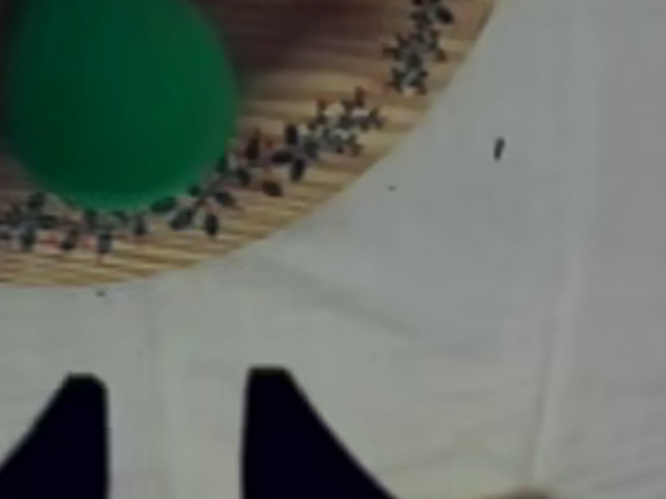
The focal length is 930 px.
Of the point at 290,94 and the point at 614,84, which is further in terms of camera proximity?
the point at 614,84

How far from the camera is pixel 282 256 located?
319 millimetres

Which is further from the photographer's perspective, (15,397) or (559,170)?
(559,170)

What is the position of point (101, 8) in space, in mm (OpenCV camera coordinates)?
(-59, -62, 228)

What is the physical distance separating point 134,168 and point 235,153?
5.7 centimetres

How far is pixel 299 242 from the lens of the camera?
0.319m

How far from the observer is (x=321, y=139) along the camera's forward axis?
0.972 feet

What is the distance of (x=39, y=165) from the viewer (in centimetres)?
23.8

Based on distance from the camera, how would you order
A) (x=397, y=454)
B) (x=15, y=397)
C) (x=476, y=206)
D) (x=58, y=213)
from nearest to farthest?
(x=58, y=213) < (x=15, y=397) < (x=476, y=206) < (x=397, y=454)

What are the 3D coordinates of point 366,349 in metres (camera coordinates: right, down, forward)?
(0.013, 0.037, 0.346)

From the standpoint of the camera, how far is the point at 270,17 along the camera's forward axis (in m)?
0.283

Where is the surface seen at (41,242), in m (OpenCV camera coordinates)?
(-0.090, -0.002, 0.277)

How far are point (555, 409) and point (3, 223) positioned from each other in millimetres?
243

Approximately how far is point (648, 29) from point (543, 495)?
0.690 ft

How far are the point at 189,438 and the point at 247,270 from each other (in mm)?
69

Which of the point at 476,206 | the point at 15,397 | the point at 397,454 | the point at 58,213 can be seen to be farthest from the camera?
the point at 397,454

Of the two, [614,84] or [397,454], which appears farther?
[397,454]

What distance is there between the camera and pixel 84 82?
8.94 inches

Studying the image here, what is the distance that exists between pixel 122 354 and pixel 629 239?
206mm

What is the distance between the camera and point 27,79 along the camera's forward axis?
23.4 cm

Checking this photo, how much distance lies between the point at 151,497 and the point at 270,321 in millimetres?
85

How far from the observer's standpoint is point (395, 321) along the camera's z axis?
34.5 cm

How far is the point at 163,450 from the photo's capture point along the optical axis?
334 mm
